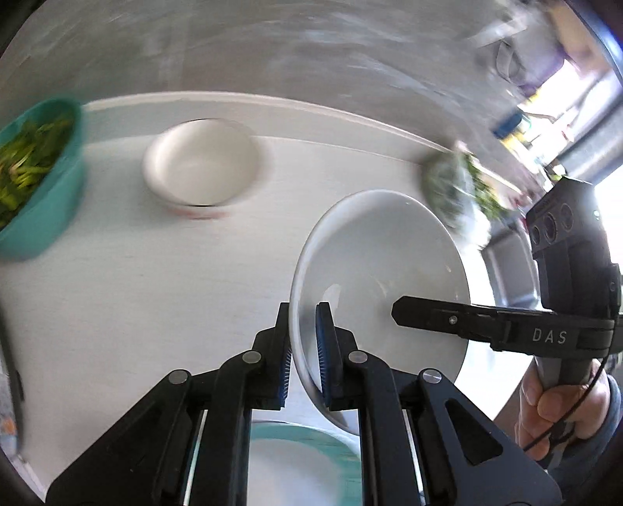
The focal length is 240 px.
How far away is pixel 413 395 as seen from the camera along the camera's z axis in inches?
2.53

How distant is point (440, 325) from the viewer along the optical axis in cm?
14.4

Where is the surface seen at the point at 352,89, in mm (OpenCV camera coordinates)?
(66, -236, 277)

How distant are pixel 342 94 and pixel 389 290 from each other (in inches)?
10.94

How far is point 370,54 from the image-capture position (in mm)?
219

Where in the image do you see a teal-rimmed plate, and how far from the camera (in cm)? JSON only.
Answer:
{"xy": [296, 463], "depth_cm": 17.9}

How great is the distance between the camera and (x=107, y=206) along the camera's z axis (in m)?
0.197

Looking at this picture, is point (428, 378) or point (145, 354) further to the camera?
point (145, 354)

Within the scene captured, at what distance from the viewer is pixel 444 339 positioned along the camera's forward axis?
5.97 inches

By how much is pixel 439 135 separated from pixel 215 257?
1.612 feet

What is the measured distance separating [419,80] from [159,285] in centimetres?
43.8

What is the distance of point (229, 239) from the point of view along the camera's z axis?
0.244 m

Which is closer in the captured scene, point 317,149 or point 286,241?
point 286,241

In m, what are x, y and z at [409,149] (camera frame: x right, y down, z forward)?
(0.208, -0.214, 0.418)

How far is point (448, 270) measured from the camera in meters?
0.160

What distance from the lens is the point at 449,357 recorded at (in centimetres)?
14.4

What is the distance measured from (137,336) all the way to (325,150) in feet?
1.194
